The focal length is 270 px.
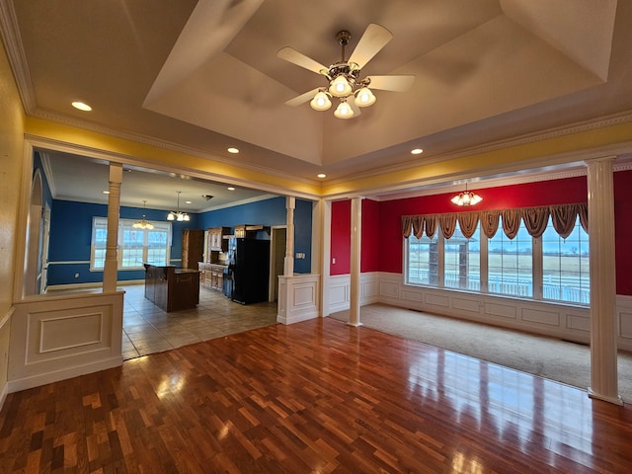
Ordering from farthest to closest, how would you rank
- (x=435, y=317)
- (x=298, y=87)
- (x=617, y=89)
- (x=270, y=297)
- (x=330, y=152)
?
(x=270, y=297) > (x=435, y=317) > (x=330, y=152) > (x=298, y=87) > (x=617, y=89)

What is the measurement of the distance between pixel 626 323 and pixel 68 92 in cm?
737

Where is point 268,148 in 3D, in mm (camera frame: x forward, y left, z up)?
(3527, 635, 1173)

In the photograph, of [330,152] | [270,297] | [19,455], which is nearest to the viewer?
[19,455]

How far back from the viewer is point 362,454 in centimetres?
183

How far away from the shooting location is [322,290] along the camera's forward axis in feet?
17.9

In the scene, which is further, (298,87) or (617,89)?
(298,87)

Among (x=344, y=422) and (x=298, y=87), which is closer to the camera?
(x=344, y=422)

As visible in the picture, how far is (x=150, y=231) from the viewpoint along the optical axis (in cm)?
1005

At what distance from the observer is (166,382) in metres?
2.75

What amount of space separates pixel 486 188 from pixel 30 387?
7200 millimetres

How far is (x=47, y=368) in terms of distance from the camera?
8.96 feet

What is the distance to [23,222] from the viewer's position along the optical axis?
2.64 meters

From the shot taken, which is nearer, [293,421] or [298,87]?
[293,421]

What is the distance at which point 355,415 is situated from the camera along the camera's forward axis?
2268mm

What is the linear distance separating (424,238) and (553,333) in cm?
283

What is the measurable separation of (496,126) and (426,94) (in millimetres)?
819

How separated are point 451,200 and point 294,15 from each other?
451cm

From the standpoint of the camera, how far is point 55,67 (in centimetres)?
208

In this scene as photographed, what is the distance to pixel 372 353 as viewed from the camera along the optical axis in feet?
11.9

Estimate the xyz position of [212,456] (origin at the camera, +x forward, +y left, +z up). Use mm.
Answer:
(1788, 694, -1478)

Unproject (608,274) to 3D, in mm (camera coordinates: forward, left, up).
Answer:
(2605, -2870, -363)

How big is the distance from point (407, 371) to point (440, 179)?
8.54 ft
